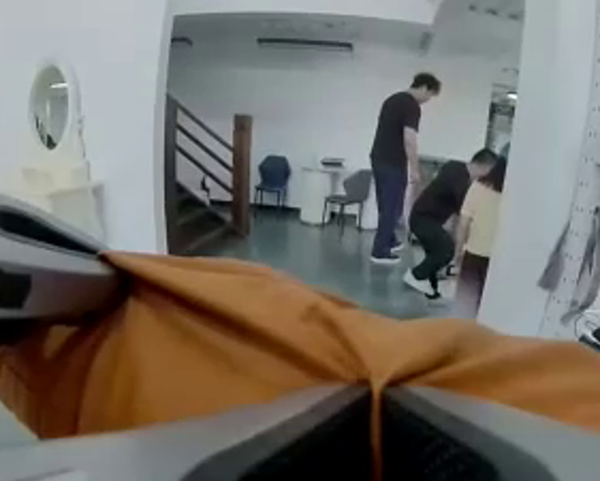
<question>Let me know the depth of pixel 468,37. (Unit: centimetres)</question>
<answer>Close to 283.1 centimetres.</answer>
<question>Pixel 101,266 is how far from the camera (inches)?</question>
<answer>Approximately 6.7 inches.</answer>
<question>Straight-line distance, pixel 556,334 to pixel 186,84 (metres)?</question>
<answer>Best guess: 4.559 metres.</answer>
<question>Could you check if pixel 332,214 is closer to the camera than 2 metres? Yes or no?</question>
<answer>No</answer>
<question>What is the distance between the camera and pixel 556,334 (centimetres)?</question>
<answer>I'd estimate 61.7 centimetres.</answer>
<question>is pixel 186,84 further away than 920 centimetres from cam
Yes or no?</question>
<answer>No</answer>
